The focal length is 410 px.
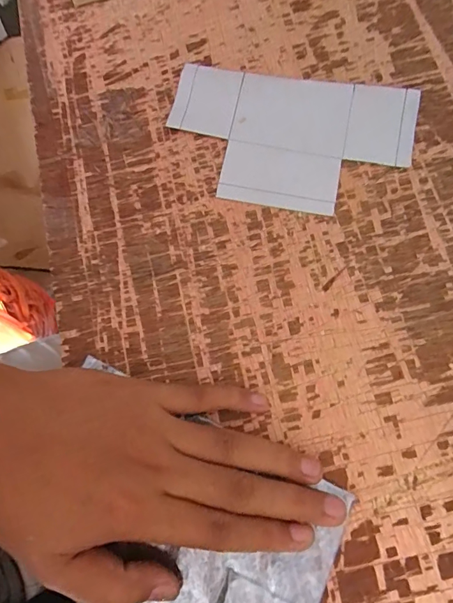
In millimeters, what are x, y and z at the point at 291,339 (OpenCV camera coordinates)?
(39, 23, 248)

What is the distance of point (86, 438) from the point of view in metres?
0.20

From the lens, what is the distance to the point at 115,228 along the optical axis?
275mm

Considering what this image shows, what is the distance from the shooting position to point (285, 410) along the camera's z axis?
0.24m

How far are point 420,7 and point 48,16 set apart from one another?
0.981ft

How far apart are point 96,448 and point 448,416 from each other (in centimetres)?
19.2

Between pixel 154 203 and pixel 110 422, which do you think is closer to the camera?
pixel 110 422

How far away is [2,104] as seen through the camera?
1088 mm

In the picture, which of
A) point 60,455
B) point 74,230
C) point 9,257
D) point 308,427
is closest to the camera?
point 60,455

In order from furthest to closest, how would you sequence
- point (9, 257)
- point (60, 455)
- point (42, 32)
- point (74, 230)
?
point (9, 257)
point (42, 32)
point (74, 230)
point (60, 455)

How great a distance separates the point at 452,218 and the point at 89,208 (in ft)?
0.80

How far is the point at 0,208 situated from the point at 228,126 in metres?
1.13

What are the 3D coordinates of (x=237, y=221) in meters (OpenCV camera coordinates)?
(0.007, -0.054, 0.274)

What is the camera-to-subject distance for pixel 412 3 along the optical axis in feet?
1.06

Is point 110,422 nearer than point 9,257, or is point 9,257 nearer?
point 110,422

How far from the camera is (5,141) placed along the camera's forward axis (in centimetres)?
115.4

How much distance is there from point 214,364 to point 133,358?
50 mm

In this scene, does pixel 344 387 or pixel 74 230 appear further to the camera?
pixel 74 230

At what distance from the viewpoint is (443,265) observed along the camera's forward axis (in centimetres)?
25.9

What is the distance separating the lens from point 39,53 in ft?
1.04

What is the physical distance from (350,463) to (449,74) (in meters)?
0.29

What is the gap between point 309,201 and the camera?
0.27 m

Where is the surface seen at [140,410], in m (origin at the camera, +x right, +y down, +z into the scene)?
(-0.045, 0.057, 0.213)
